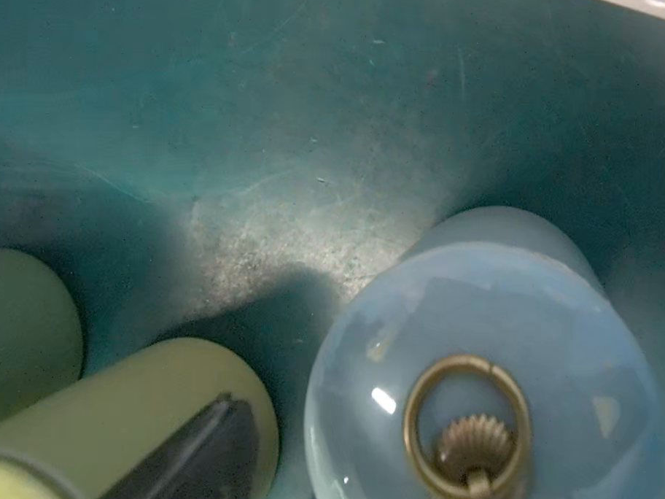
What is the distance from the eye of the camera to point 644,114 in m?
0.159

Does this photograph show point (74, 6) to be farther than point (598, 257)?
Yes

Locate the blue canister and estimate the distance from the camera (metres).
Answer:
(475,314), 0.104 metres

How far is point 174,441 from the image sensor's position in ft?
0.313

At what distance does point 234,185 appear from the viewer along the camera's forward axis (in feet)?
0.730

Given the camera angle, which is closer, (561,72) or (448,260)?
(448,260)

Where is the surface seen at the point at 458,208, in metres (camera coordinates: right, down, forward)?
(0.050, -0.015, 0.191)

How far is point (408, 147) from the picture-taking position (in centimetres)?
19.4

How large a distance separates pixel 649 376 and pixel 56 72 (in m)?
0.254

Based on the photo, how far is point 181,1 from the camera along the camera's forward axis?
0.219 metres

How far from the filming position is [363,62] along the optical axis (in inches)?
7.68

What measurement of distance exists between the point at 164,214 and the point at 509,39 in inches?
6.28

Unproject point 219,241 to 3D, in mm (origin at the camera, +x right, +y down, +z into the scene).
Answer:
(-43, -6, 228)

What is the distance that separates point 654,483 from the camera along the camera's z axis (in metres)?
0.102

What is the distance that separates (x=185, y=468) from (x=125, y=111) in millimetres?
179

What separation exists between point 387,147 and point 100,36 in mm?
132

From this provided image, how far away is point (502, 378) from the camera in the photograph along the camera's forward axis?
0.320 feet
